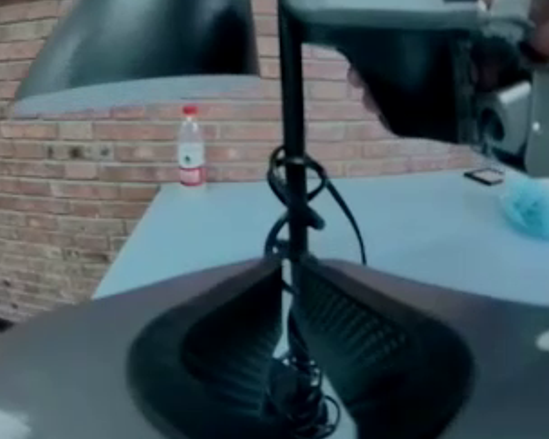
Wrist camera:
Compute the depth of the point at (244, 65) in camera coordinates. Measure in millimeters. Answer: Maybe 104 millimeters.
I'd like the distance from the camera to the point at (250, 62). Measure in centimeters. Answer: Maybe 10.8 centimeters.
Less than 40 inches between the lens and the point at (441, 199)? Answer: yes
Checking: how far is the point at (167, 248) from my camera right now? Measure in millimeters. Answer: 487 millimeters, roughly.
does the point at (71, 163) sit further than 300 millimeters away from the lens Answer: yes
